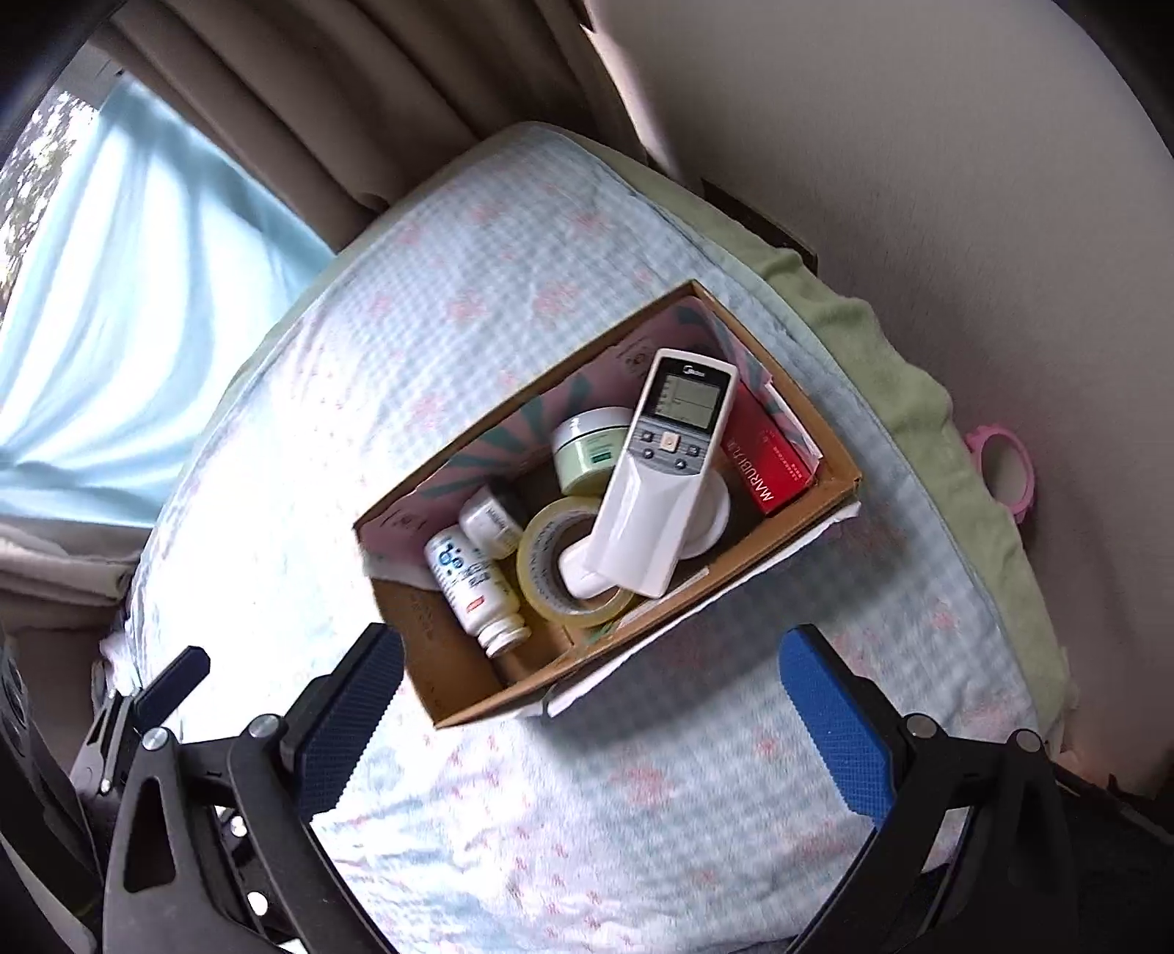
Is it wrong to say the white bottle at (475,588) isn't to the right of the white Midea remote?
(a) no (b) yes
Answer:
(a) no
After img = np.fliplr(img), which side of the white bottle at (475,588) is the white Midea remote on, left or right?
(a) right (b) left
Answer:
(b) left
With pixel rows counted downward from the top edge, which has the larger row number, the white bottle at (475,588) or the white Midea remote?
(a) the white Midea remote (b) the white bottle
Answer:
(b) the white bottle
